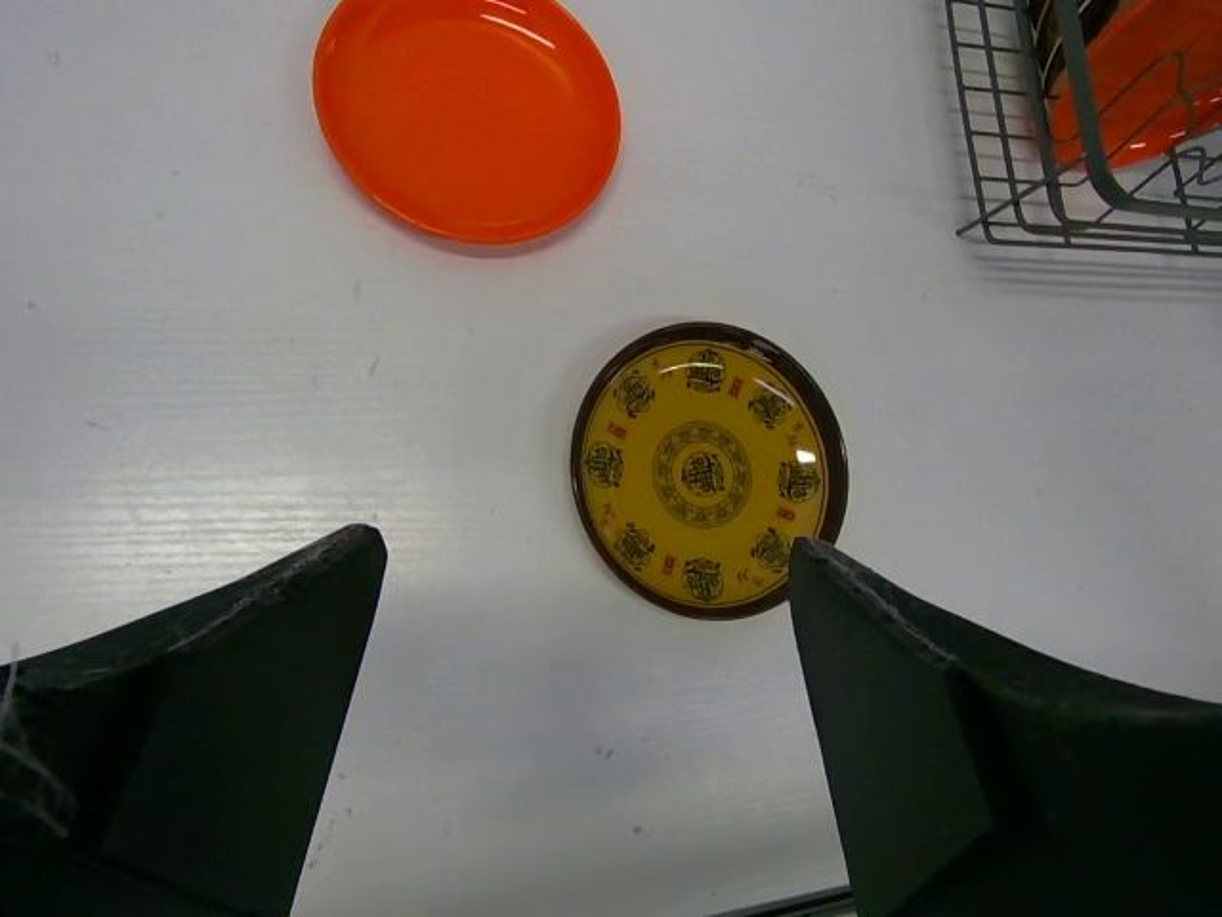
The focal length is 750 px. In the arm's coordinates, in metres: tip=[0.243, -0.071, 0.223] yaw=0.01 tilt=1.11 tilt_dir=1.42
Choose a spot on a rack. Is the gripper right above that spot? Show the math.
Rack: pixel (1159, 205)
Spot straight below the gripper: (462, 587)
Error right in the image ≈ 0.321 m
Error up in the image ≈ 0.189 m
Image right, in the arm's axes = (cos(yaw), sin(yaw)) = (cos(0.01), sin(0.01)) = (1.000, 0.010)
Image up, in the arm's axes = (-sin(yaw), cos(yaw)) = (-0.010, 1.000)
Move = error right * image right + error up * image up = 0.321 * (1.000, 0.010) + 0.189 * (-0.010, 1.000) = (0.319, 0.192) m
New position = tip + move = (0.243, -0.071) + (0.319, 0.192) = (0.562, 0.121) m
Distance to move = sqrt(0.319^2 + 0.192^2) = 0.372 m
Lined up (within 0.02 m)? 0.372 >= 0.02, so no
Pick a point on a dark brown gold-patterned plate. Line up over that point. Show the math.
Dark brown gold-patterned plate: pixel (707, 463)
Spot straight below the gripper: (462, 587)
Error right in the image ≈ 0.122 m
Error up in the image ≈ 0.066 m
Image right, in the arm's axes = (cos(yaw), sin(yaw)) = (cos(0.01), sin(0.01)) = (1.000, 0.010)
Image up, in the arm's axes = (-sin(yaw), cos(yaw)) = (-0.010, 1.000)
Move = error right * image right + error up * image up = 0.122 * (1.000, 0.010) + 0.066 * (-0.010, 1.000) = (0.121, 0.067) m
New position = tip + move = (0.243, -0.071) + (0.121, 0.067) = (0.364, -0.004) m
Distance to move = sqrt(0.121^2 + 0.067^2) = 0.138 m
Lined up already (within 0.02 m)? 0.138 >= 0.02, so no
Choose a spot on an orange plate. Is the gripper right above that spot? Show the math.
Orange plate: pixel (468, 113)
Spot straight below the gripper: (462, 587)
Error right in the image ≈ -0.010 m
Error up in the image ≈ 0.236 m
Image right, in the arm's axes = (cos(yaw), sin(yaw)) = (cos(0.01), sin(0.01)) = (1.000, 0.010)
Image up, in the arm's axes = (-sin(yaw), cos(yaw)) = (-0.010, 1.000)
Move = error right * image right + error up * image up = -0.010 * (1.000, 0.010) + 0.236 * (-0.010, 1.000) = (-0.012, 0.236) m
New position = tip + move = (0.243, -0.071) + (-0.012, 0.236) = (0.231, 0.165) m
Distance to move = sqrt((-0.012)^2 + 0.236^2) = 0.236 m
Lined up (within 0.02 m)? 0.236 >= 0.02, so no
